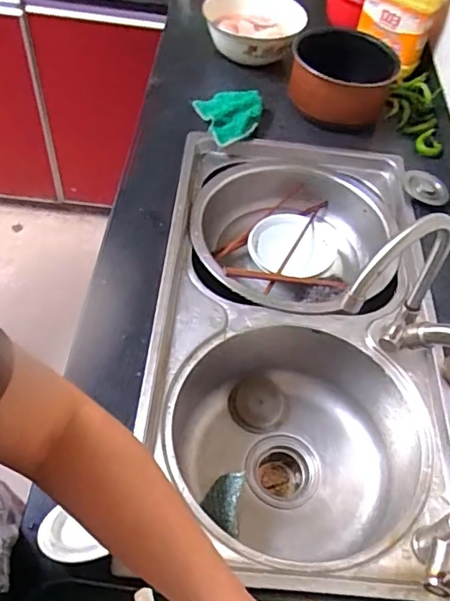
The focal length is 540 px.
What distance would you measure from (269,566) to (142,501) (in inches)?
10.96

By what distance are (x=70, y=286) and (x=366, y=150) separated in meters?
1.21

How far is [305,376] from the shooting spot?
0.85 m

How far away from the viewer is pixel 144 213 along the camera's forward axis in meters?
0.89

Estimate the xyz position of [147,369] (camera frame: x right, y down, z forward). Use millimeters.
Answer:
(-99, 89, 692)

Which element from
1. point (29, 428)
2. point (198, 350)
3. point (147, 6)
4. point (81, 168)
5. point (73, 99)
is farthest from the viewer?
point (81, 168)

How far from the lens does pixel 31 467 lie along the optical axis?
14.68 inches

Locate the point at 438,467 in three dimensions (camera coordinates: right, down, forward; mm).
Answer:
(259, 202, 645)

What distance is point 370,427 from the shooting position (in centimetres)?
79.8

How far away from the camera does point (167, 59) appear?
1376 millimetres

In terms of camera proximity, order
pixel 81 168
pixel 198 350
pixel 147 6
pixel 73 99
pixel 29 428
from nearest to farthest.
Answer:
pixel 29 428 < pixel 198 350 < pixel 147 6 < pixel 73 99 < pixel 81 168

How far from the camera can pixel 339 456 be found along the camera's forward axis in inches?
32.26

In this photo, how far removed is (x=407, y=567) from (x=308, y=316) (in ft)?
1.14

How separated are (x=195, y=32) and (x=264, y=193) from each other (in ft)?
1.80

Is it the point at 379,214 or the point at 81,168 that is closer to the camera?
the point at 379,214

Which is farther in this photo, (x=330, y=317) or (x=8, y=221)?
(x=8, y=221)

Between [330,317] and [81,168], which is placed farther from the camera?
[81,168]

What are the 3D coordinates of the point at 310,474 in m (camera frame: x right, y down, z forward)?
(0.126, 0.255, 0.782)

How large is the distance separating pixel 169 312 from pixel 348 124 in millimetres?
541

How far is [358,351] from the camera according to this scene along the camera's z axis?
0.77m

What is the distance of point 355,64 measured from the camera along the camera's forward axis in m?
1.02

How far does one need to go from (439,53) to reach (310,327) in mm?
735

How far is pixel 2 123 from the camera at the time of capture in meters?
1.56
